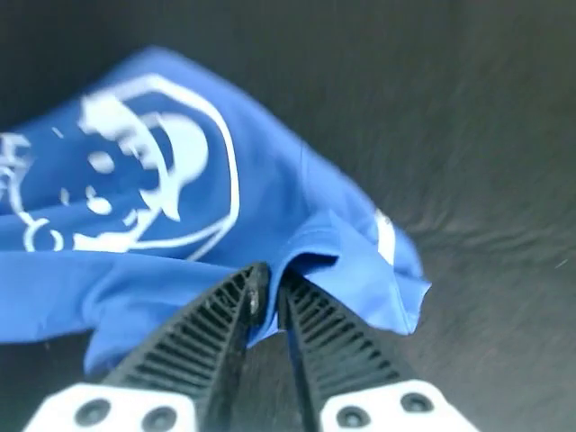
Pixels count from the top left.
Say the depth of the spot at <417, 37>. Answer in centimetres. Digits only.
26
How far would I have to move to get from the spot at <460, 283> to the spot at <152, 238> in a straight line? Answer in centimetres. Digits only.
19
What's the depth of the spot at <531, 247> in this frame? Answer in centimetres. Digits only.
26
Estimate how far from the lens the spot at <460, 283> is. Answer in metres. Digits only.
0.26
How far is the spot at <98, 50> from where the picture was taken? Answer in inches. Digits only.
10
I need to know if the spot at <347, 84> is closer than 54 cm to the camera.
yep
